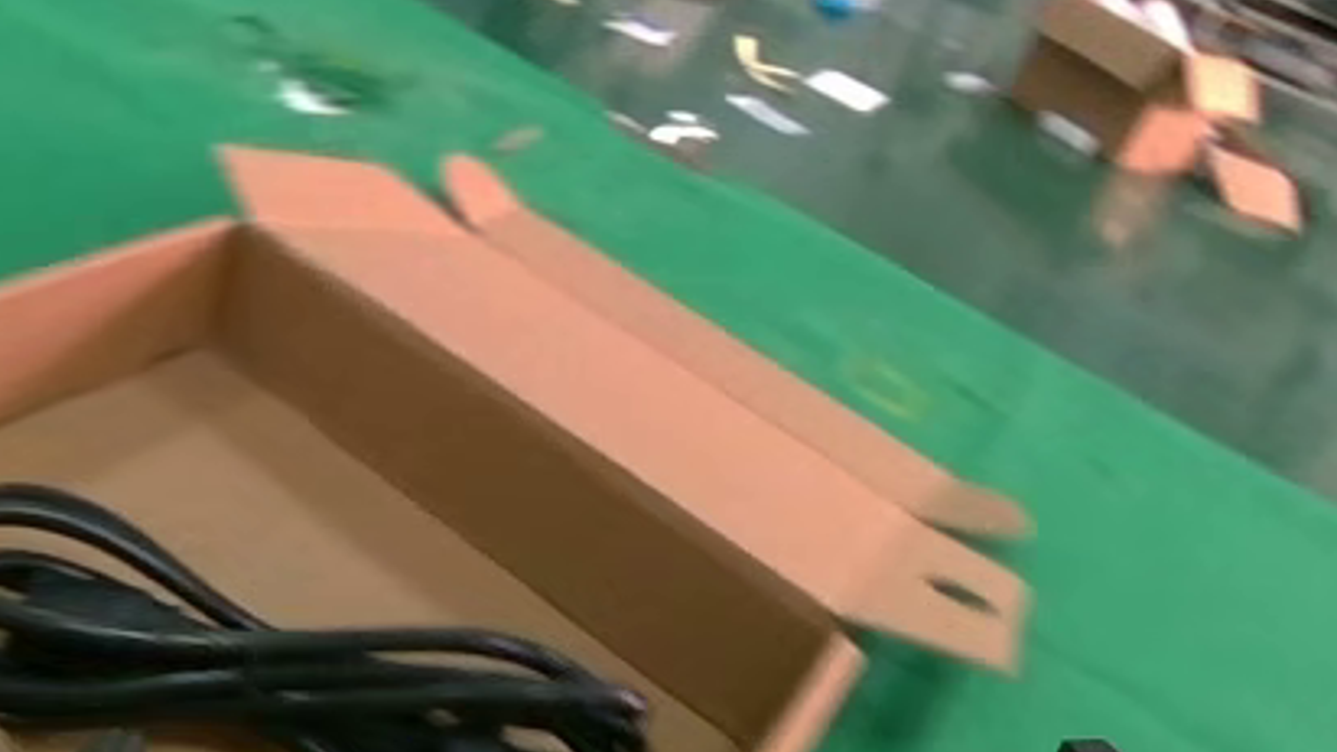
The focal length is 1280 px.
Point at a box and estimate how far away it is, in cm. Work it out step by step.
Position in the image: (1149, 99)
Opposite edges: (1033, 44), (1212, 130)
Size in the image = sqrt((1212 - 1033)^2 + (130 - 44)^2) = 199 px
True size: about 62.8 cm
Distance from the camera = focal length * true size / size in the image = 1280 * 62.8 / 199 = 403.9 cm
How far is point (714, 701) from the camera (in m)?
0.38
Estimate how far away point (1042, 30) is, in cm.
411.2
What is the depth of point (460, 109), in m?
0.74
